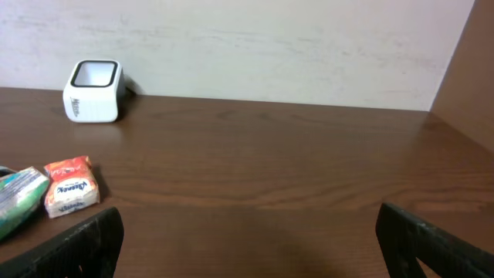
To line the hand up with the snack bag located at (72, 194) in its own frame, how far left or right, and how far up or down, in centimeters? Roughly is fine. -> left: 19, down: 10
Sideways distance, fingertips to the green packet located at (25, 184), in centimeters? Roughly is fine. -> left: 23
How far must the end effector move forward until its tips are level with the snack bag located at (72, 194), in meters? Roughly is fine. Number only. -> 0.15
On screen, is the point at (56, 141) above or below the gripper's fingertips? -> above
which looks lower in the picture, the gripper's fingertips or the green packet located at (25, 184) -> the gripper's fingertips
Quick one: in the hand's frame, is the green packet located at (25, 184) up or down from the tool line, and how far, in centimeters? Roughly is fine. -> down: 8
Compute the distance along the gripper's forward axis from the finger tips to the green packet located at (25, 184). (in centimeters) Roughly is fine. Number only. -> 14
